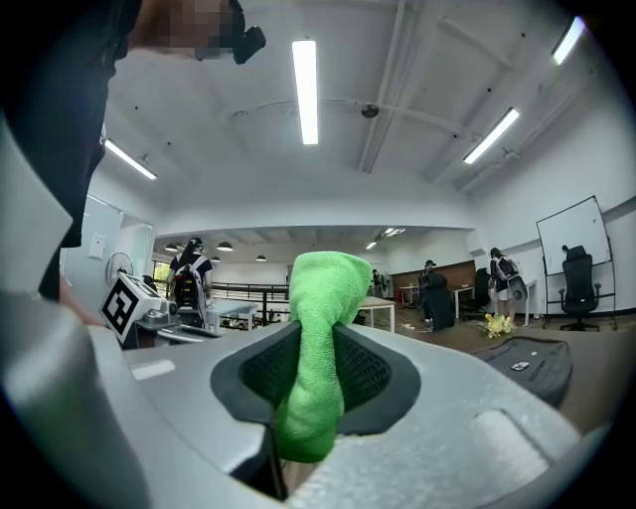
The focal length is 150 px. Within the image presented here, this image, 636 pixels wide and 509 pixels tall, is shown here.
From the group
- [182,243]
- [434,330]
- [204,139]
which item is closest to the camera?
[434,330]

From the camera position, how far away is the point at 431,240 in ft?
14.431

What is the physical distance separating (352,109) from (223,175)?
9.700 ft

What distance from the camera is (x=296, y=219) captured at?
266.2 cm

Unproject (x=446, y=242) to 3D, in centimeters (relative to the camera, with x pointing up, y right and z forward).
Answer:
(19.2, 387.4, 373.2)

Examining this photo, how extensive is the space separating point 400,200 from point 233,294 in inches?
247.67

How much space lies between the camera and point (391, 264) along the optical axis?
534.4 centimetres

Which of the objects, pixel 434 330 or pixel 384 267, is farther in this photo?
pixel 384 267

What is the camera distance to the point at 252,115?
1.788 metres

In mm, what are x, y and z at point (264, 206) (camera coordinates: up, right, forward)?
(808, -1026, 2731)

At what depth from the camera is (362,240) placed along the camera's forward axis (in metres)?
5.408

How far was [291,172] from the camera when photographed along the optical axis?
9.381 feet

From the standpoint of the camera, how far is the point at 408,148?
2.268 meters

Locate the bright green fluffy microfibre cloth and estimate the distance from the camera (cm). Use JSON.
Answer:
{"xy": [319, 338], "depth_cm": 9.0}

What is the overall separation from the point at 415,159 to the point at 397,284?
457.2 centimetres

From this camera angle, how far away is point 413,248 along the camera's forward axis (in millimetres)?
5270

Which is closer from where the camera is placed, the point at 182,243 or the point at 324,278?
the point at 324,278

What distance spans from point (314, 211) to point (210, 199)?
2.358 meters
